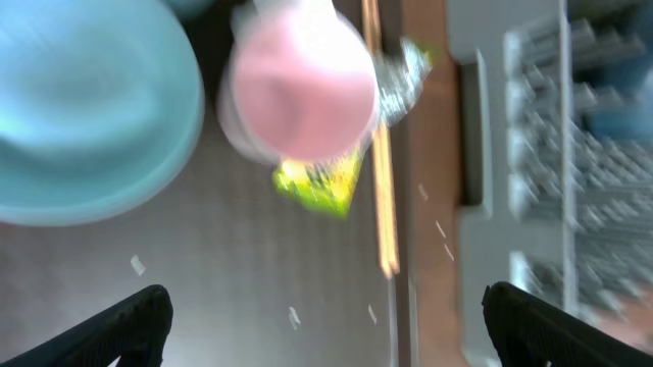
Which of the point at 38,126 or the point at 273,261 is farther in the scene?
the point at 273,261

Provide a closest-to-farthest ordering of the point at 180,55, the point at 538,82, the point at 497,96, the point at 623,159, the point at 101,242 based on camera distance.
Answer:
the point at 180,55 < the point at 101,242 < the point at 538,82 < the point at 497,96 < the point at 623,159

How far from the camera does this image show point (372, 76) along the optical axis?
0.174 m

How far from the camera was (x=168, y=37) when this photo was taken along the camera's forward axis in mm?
164

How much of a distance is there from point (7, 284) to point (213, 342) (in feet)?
0.375

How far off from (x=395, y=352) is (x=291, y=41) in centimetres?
27.1

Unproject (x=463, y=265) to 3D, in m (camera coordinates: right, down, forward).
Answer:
(0.135, 0.082, 0.332)

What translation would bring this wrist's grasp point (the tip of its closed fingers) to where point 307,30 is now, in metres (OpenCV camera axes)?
(-0.009, -0.108, 0.065)

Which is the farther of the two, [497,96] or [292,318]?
[497,96]

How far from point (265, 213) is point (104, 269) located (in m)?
0.100

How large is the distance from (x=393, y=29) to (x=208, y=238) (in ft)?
0.742

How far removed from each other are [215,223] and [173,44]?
0.110 metres

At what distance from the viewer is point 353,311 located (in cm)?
27.3

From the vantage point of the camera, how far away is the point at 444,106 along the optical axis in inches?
12.77

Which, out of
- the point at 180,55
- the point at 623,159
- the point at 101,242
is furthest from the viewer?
the point at 623,159

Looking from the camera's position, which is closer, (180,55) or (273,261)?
(180,55)

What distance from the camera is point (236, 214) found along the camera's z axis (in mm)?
223

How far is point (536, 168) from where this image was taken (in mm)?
274

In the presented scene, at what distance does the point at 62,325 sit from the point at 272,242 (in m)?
0.125

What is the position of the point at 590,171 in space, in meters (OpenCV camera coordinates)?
(0.351, -0.017, 0.441)

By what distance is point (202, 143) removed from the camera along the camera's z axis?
0.212 m

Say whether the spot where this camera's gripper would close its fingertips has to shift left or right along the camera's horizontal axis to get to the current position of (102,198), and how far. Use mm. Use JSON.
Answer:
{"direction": "left", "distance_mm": 107}

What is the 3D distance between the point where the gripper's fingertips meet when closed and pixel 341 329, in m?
0.193

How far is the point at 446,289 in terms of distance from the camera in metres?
0.333

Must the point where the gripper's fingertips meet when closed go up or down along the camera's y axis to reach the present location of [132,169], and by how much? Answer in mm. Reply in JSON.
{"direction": "up", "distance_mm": 42}

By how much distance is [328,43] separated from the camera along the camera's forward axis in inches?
6.59

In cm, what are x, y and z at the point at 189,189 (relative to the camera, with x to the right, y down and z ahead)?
(-8.8, 0.3, 20.9)
